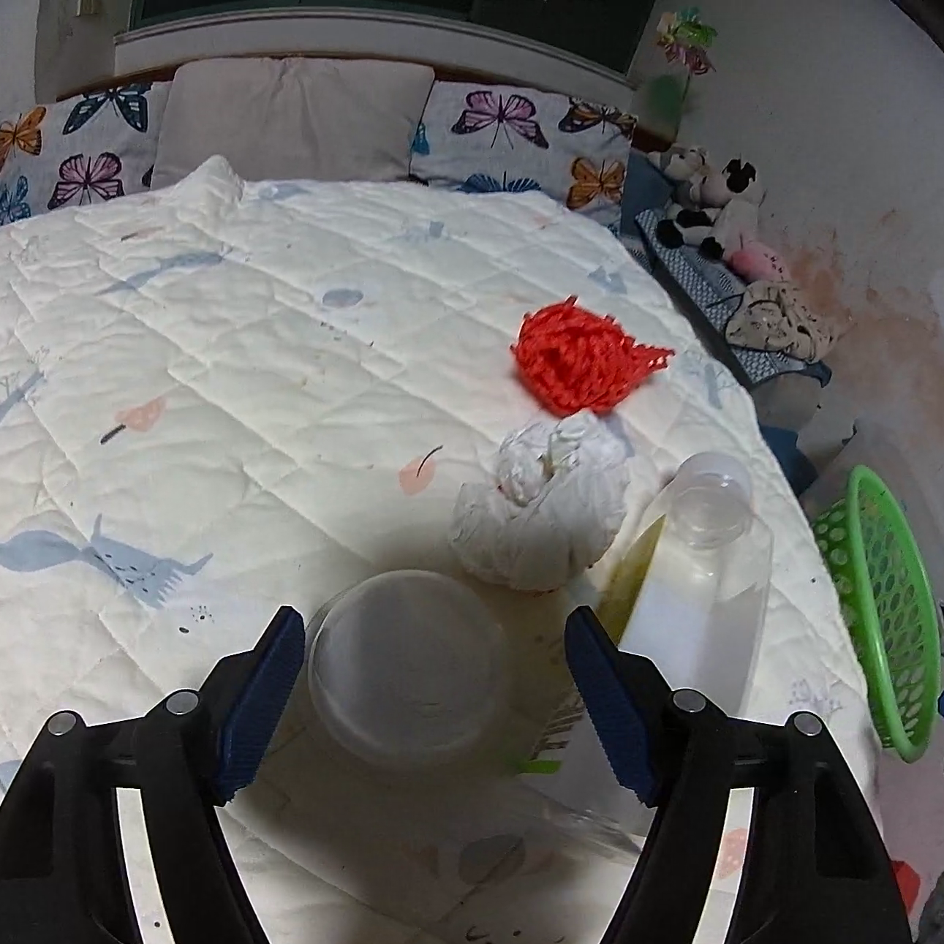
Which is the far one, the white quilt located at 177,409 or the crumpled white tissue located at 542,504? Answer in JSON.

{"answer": "white quilt"}

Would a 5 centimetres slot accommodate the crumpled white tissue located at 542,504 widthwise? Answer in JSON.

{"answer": false}

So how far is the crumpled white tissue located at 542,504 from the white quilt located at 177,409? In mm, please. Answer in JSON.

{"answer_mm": 155}

